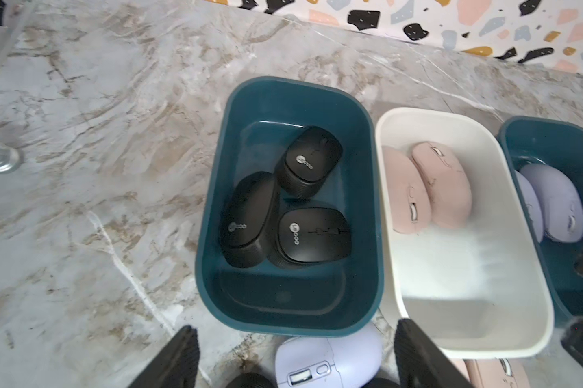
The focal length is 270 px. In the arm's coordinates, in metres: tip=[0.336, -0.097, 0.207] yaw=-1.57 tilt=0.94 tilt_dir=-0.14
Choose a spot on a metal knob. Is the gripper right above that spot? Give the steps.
Metal knob: pixel (2, 156)
Spot straight below the gripper: (261, 331)
Gap right in the picture ~ -0.265 m
Gap up in the picture ~ 0.148 m
Picture right, in the arm's axes = (cos(yaw), sin(yaw)) = (cos(-1.57), sin(-1.57)) = (0.001, -1.000)
Picture up, in the arm's axes = (-sin(yaw), cos(yaw)) = (1.000, 0.001)
Move = gap right * picture right + gap up * picture up = -0.265 * (0.001, -1.000) + 0.148 * (1.000, 0.001) = (0.148, 0.265) m
Goal = tip + move = (0.336, -0.097) + (0.148, 0.265) = (0.484, 0.168) m
Length of the move = sqrt(0.148**2 + 0.265**2) = 0.304 m
Lined up (within 0.02 m)? 0.304 >= 0.02, so no
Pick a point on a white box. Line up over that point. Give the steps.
White box: pixel (531, 287)
Spot straight below the gripper: (261, 331)
Gap right in the picture ~ 0.271 m
Gap up in the picture ~ 0.035 m
Picture right, in the arm's axes = (cos(yaw), sin(yaw)) = (cos(-1.57), sin(-1.57)) = (0.001, -1.000)
Picture up, in the arm's axes = (-sin(yaw), cos(yaw)) = (1.000, 0.001)
Move = gap right * picture right + gap up * picture up = 0.271 * (0.001, -1.000) + 0.035 * (1.000, 0.001) = (0.035, -0.271) m
Goal = tip + move = (0.336, -0.097) + (0.035, -0.271) = (0.371, -0.368) m
Length of the move = sqrt(0.035**2 + (-0.271)**2) = 0.273 m
Lined up before moving (within 0.02 m)? 0.273 >= 0.02, so no
